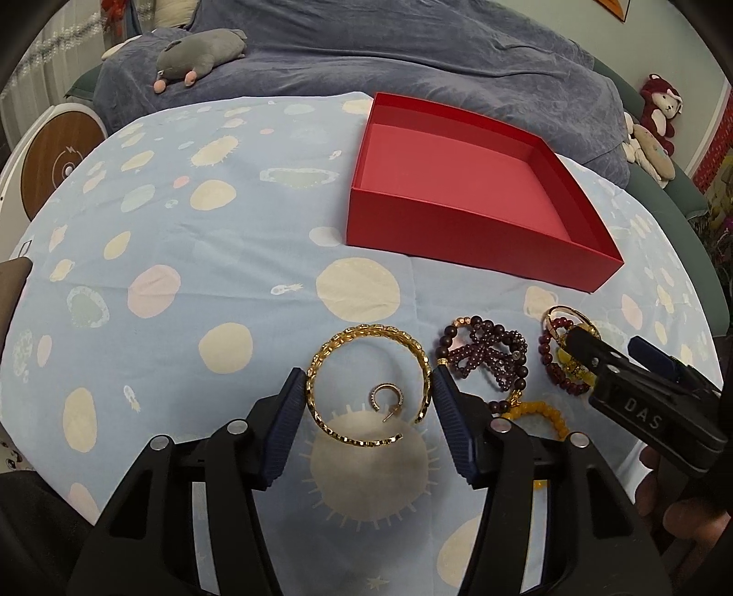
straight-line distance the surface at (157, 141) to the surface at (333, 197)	32.3 centimetres
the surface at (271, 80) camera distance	64.7 centimetres
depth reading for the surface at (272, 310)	16.6 centimetres
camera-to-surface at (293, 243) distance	19.6 centimetres
